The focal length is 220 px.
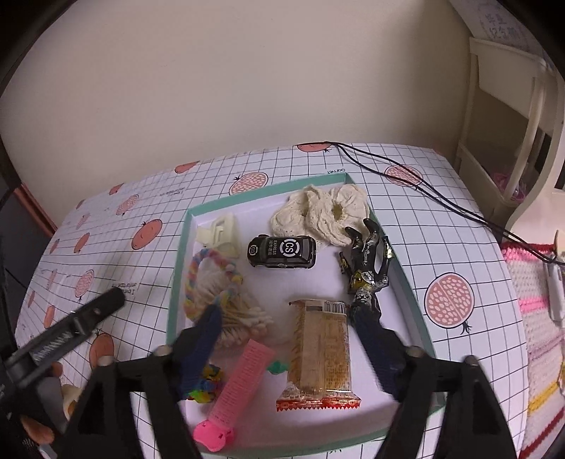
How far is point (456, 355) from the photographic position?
0.472ft

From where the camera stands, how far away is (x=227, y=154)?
447 millimetres

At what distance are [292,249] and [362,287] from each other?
0.074 m

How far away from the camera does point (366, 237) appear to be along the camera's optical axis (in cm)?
21.4

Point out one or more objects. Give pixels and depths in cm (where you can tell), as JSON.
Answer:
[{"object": "toy car", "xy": [281, 251], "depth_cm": 21.0}, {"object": "black cable", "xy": [434, 192]}, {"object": "white gridded tablecloth", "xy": [459, 247], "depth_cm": 21.1}, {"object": "pink comb", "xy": [236, 394], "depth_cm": 14.0}, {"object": "crumpled cream lace cloth", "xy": [318, 212]}, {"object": "plain beige wall", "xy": [247, 71], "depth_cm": 31.4}]

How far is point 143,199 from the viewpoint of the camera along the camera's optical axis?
0.404 meters

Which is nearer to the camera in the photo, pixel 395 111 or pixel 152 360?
pixel 152 360

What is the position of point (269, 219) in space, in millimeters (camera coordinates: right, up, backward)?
(-22, 40, -283)

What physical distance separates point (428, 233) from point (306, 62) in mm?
365

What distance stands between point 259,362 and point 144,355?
15.6 cm

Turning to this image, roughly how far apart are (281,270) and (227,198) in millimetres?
131

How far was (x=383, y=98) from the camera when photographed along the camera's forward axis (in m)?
0.327

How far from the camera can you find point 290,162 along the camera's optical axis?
36.8 centimetres

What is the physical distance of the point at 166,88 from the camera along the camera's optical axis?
12.98 inches

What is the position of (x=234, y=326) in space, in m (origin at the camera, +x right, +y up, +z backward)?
(-0.046, -0.069, -0.182)

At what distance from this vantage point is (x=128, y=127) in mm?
395

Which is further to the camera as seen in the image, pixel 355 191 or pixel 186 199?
pixel 186 199

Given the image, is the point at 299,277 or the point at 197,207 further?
the point at 197,207
